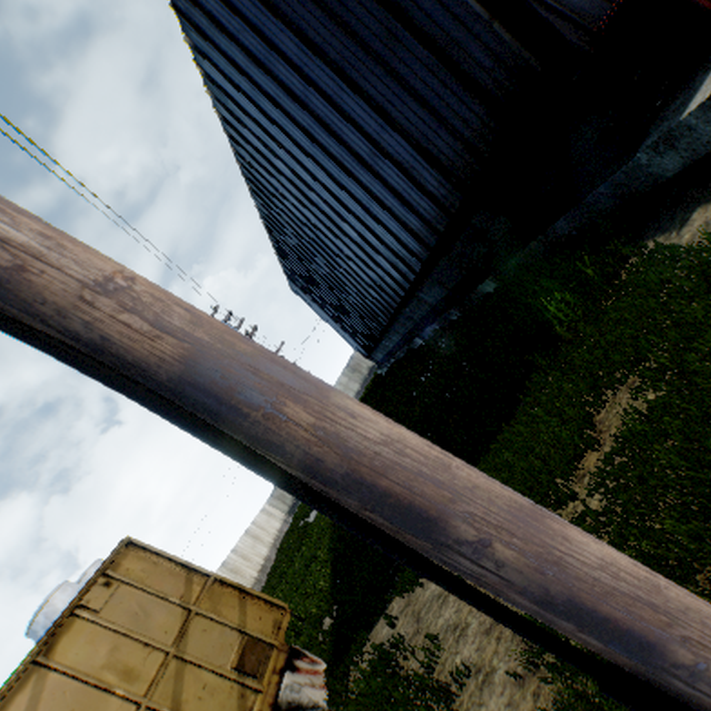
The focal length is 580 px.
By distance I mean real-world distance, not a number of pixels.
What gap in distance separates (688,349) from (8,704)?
877 cm

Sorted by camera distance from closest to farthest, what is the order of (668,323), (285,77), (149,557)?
(668,323) < (149,557) < (285,77)

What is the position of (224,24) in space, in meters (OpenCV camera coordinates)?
(-3.12, -7.94, 14.44)

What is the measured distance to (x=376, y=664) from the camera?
24.6ft

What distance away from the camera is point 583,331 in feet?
23.2

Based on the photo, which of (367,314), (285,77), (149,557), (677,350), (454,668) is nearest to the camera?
(677,350)

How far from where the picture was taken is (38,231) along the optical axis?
3.88 ft

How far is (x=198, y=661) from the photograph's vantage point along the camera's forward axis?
28.8ft

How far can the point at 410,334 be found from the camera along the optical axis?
29313mm

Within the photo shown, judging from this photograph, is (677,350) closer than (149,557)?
Yes

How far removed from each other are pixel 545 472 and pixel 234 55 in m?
14.2

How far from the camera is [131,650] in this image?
8591 mm

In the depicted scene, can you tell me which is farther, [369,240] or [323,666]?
[369,240]

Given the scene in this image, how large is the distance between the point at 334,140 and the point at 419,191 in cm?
330

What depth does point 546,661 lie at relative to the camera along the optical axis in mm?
4109

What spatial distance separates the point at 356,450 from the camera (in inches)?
44.4

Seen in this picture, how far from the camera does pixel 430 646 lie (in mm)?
6504

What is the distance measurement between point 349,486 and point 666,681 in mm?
768

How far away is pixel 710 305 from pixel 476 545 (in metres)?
4.34

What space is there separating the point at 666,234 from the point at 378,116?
266 inches

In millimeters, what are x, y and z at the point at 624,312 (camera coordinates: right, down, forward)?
(2909, -448, 6112)

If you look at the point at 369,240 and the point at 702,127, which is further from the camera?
the point at 369,240

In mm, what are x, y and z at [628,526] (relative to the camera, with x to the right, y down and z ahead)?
(1948, 1224, 3989)
